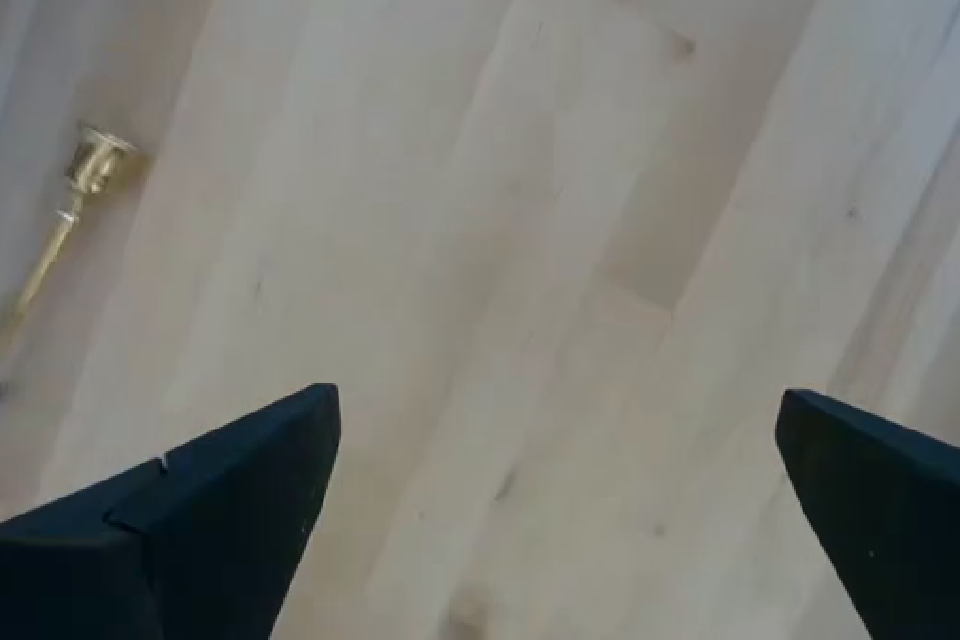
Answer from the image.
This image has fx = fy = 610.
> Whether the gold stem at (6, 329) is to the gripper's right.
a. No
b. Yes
a. No
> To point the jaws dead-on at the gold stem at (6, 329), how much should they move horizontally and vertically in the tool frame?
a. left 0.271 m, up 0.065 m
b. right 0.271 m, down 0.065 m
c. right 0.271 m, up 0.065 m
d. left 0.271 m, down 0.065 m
d. left 0.271 m, down 0.065 m
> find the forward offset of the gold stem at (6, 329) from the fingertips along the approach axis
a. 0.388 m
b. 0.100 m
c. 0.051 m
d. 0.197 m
d. 0.197 m
